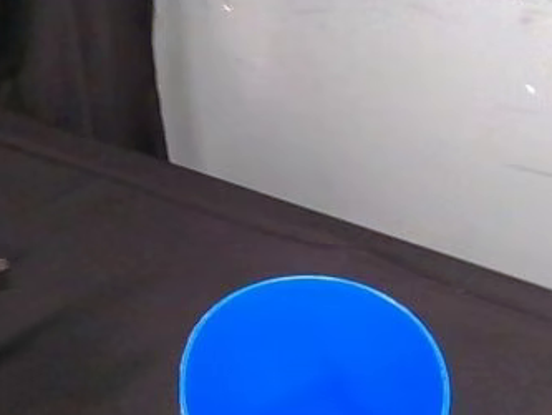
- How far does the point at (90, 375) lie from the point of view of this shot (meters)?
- The camera is 0.405 m from the point at (90, 375).
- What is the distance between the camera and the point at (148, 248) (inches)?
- Roughly 20.6 in from the viewpoint.
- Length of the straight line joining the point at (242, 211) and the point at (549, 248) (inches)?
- approx 14.9 in
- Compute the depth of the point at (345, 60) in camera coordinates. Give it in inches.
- Close to 31.0 in.
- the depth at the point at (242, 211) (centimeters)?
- About 56.6 cm.
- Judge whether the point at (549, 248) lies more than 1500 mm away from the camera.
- No
